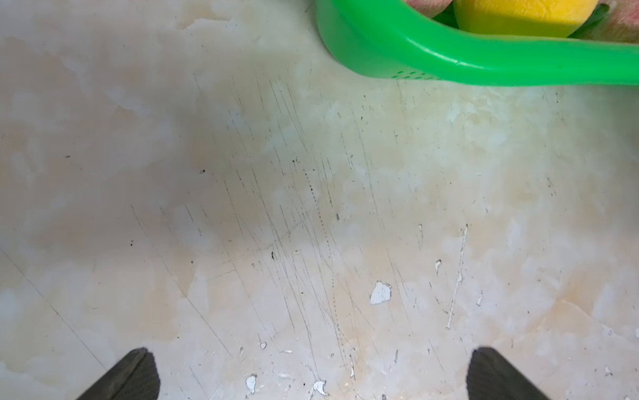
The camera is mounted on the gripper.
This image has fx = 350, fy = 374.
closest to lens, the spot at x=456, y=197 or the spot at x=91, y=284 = spot at x=91, y=284
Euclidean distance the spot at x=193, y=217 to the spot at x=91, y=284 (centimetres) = 5
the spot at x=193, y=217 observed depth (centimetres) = 18
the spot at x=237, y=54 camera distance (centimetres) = 19
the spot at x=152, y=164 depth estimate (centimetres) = 17
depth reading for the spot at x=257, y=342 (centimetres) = 18
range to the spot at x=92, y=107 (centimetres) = 16
